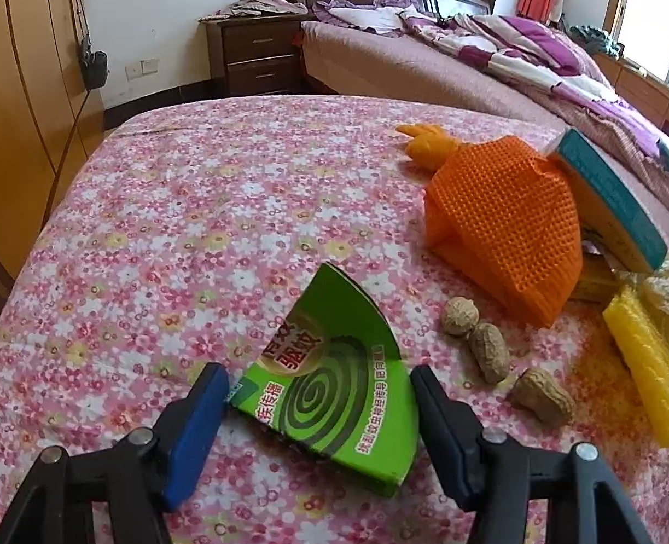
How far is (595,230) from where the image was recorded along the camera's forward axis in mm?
151

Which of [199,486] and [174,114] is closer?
[199,486]

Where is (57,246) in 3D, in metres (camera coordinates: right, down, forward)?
(-0.168, -0.018, 0.153)

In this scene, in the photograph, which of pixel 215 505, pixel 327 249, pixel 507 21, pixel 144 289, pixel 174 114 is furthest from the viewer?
pixel 507 21

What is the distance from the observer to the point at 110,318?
126mm

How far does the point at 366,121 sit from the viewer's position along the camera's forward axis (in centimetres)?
27.0

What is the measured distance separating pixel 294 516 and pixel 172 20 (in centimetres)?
200.5

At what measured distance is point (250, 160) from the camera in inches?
8.53

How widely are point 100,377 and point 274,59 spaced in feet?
5.69

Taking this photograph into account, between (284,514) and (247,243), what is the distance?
0.403ft

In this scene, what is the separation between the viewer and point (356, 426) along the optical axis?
0.307 ft

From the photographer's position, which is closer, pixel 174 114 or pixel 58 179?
pixel 174 114

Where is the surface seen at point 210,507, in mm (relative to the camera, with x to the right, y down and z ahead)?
(-40, 77, 85)

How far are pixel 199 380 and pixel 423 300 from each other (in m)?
0.10

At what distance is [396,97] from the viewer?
1.06 metres

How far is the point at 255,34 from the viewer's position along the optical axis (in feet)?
4.22

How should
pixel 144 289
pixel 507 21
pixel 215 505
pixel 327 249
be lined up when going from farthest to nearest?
pixel 507 21, pixel 327 249, pixel 144 289, pixel 215 505

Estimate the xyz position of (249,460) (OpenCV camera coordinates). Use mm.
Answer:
(-28, 63, 97)

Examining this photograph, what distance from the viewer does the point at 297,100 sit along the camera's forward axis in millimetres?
288

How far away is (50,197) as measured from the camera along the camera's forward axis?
51.4cm

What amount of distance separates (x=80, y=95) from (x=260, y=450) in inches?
55.49

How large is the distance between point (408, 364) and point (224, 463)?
0.256 feet

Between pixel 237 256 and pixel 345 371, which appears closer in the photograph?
pixel 345 371
